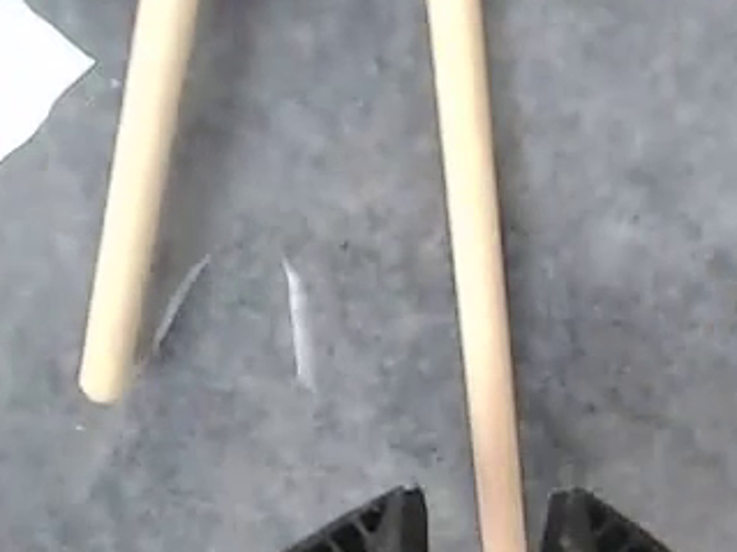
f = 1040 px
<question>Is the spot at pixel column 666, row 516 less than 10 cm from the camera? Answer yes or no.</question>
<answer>no</answer>
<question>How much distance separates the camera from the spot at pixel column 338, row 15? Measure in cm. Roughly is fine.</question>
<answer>12 cm</answer>
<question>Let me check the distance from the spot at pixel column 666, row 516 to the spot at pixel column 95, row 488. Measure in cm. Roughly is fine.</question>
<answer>8 cm</answer>
